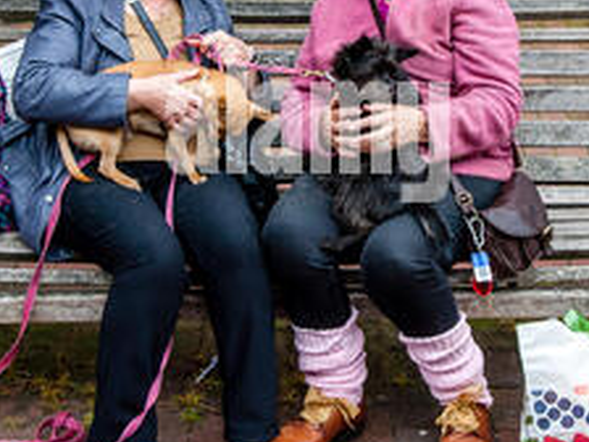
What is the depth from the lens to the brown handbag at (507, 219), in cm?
353.7
